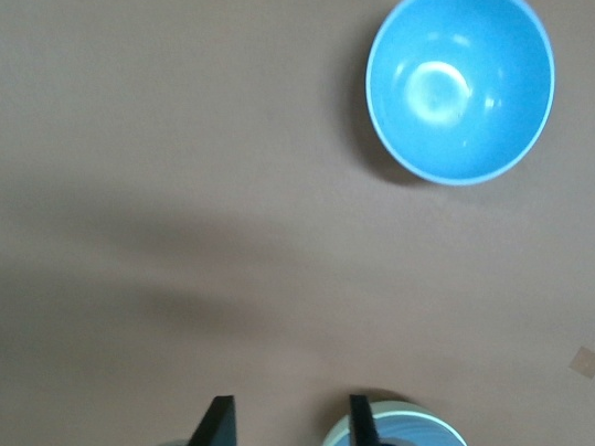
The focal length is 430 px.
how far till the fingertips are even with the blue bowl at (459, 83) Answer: About 0.181 m
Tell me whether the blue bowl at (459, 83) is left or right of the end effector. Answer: Right
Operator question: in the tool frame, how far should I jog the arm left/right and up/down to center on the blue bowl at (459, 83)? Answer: 0.119 m to the right / 0.181 m up
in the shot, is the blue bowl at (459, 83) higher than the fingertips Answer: Yes
